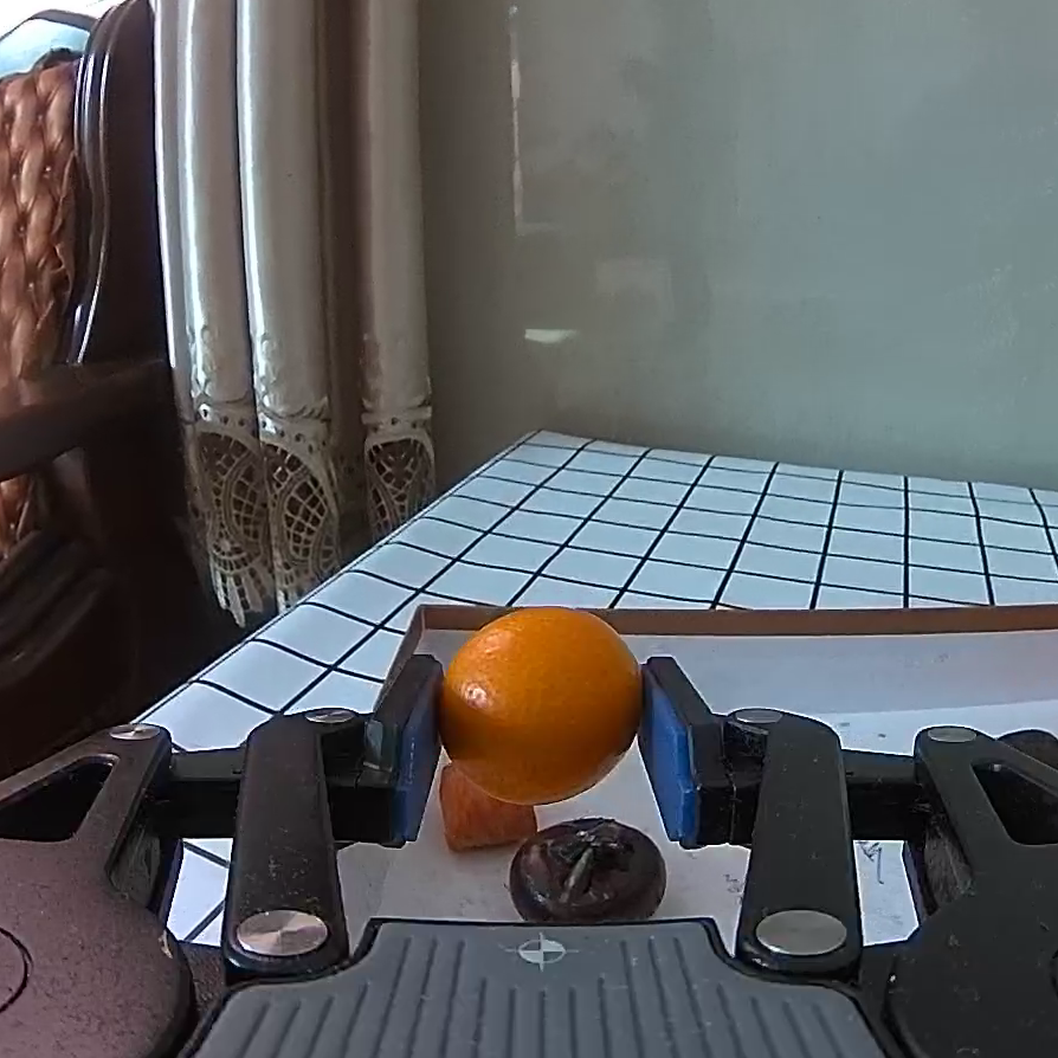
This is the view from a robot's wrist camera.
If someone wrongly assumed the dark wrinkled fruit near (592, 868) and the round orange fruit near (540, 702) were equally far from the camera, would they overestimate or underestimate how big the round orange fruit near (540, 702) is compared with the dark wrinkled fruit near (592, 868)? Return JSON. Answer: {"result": "overestimate"}
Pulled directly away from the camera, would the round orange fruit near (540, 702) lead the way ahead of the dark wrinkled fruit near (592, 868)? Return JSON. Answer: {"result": "no"}
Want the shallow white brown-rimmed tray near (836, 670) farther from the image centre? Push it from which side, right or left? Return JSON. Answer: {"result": "left"}
